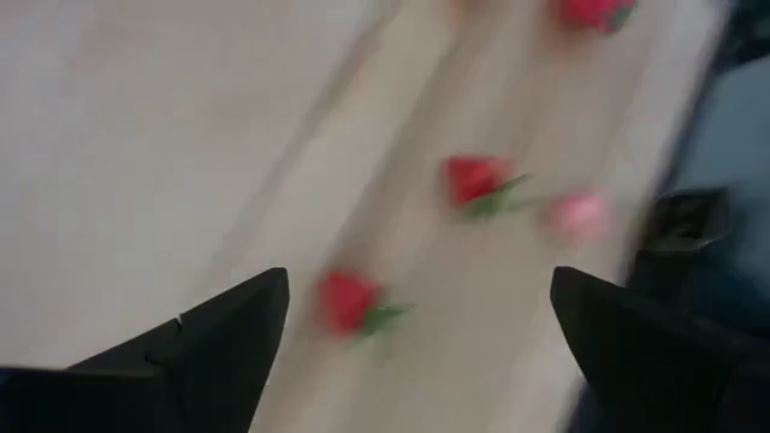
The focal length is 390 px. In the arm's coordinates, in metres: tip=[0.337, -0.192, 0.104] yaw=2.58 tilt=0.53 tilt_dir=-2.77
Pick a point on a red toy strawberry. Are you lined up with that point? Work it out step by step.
Red toy strawberry: at (356, 313)
Spot straight below the gripper: (341, 269)
Gap right in the picture ≈ 0.005 m
Gap up in the picture ≈ -0.021 m
Picture right, in the arm's axes = (cos(yaw), sin(yaw)) = (cos(2.58), sin(2.58)) = (-0.846, 0.533)
Picture up, in the arm's axes = (-sin(yaw), cos(yaw)) = (-0.533, -0.846)
Move = gap right × picture right + gap up × picture up = 0.005 × (-0.846, 0.533) + (-0.021) × (-0.533, -0.846) = (0.007, 0.020) m
New position = tip + move = (0.337, -0.192) + (0.007, 0.020) = (0.344, -0.172) m
Length of the move = √(0.007² + 0.020²) = 0.021 m
Lined up (within 0.02 m)? 0.021 ≥ 0.02, so no
